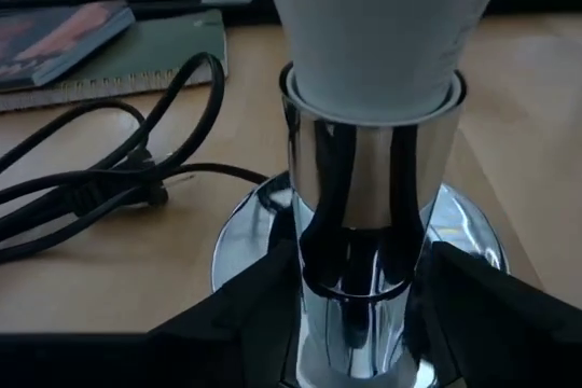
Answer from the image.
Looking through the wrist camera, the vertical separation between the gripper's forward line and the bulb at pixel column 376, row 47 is 0.058 m up.
